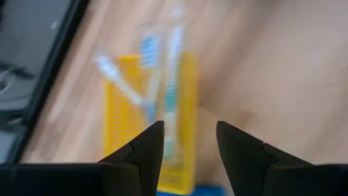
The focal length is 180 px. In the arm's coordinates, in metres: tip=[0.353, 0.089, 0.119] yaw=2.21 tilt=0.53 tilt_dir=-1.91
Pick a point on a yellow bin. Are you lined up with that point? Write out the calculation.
Yellow bin: at (117, 114)
Going straight down, the gripper lands at: (214, 122)
Gap right in the image ≈ -0.115 m
Gap up in the image ≈ 0.012 m
Image right, in the arm's axes = (cos(yaw), sin(yaw)) = (cos(2.21), sin(2.21)) = (-0.597, 0.803)
Image up, in the arm's axes = (-sin(yaw), cos(yaw)) = (-0.803, -0.597)
Move = gap right × image right + gap up × image up = -0.115 × (-0.597, 0.803) + 0.012 × (-0.803, -0.597) = (0.059, -0.100) m
New position = tip + move = (0.353, 0.089) + (0.059, -0.100) = (0.412, -0.011) m
Distance to move = √(0.059² + (-0.100)²) = 0.116 m
Lined up (within 0.02 m)? 0.116 ≥ 0.02, so no
